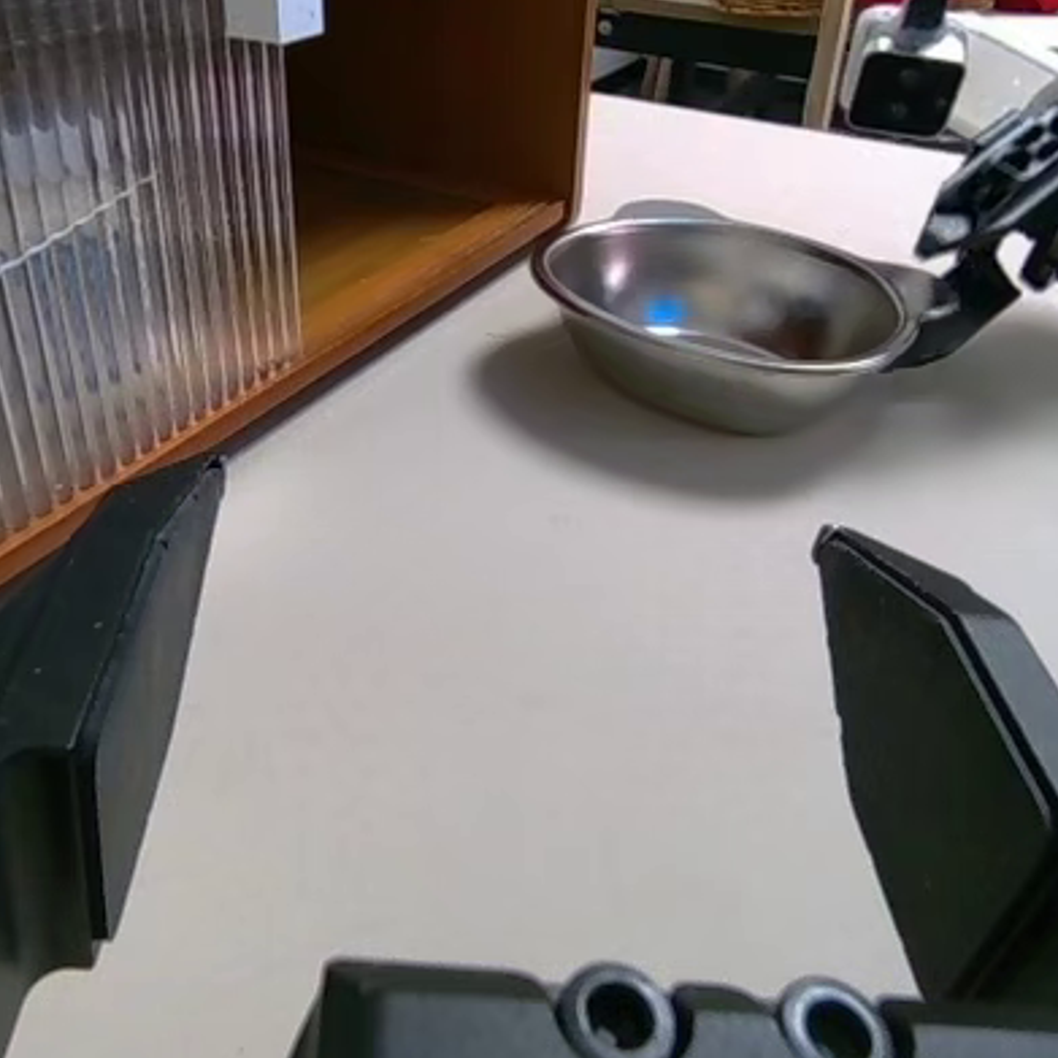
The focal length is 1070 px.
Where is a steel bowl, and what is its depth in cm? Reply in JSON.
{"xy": [740, 326], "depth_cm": 42.9}
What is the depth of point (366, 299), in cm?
40.4
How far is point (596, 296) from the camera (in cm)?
41.8
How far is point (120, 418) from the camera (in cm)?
30.1
